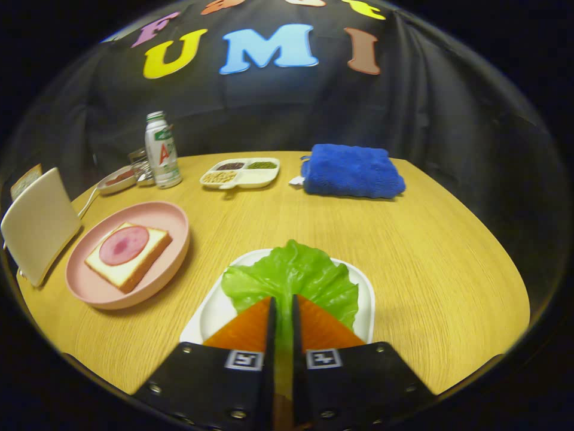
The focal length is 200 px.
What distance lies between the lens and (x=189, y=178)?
1.509 ft

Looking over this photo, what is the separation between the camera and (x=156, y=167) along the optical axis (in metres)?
0.369

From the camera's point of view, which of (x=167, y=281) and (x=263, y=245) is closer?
(x=167, y=281)

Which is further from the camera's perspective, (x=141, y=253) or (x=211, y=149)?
(x=211, y=149)

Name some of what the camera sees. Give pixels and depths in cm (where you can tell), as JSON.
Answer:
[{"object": "white tray", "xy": [212, 314], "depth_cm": 14.3}, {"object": "folded blue towel", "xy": [351, 170], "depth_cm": 33.1}, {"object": "pink plate", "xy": [94, 293]}, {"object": "cream-white toaster", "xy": [40, 224]}, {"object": "green lettuce leaf", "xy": [293, 276]}, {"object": "white bottle", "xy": [163, 149], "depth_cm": 35.4}]

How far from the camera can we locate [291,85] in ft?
1.871

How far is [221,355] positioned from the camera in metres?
0.059

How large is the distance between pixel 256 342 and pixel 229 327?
21 mm

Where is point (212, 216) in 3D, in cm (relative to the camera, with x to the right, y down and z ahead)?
(-12.1, 0.1, 30.4)

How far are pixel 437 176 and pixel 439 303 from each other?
26.13 inches

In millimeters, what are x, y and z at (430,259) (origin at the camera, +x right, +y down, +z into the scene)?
(183, 62, 194)

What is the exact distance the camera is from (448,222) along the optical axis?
258 mm

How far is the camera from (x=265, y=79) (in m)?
0.550

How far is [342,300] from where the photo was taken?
0.464ft

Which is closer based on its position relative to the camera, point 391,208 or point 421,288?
point 421,288

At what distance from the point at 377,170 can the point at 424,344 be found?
0.320 m

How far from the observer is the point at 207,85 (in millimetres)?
550

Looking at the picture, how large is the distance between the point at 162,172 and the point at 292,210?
0.324 meters
